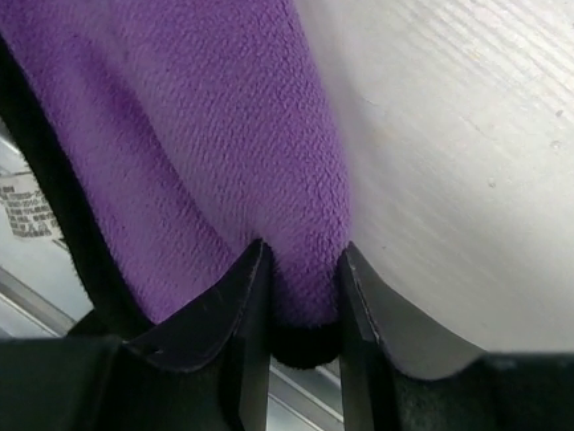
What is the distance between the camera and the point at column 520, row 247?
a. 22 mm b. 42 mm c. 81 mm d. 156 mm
d.
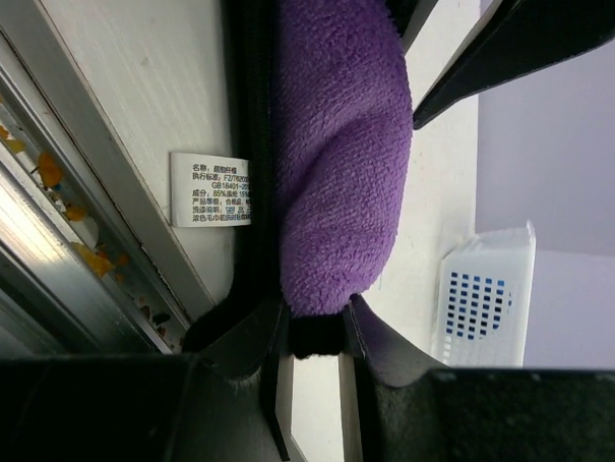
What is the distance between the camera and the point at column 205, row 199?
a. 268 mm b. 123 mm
b.
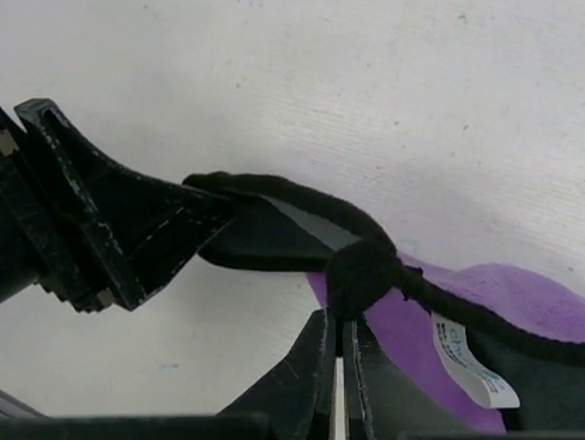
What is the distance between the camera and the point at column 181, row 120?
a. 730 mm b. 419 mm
b.
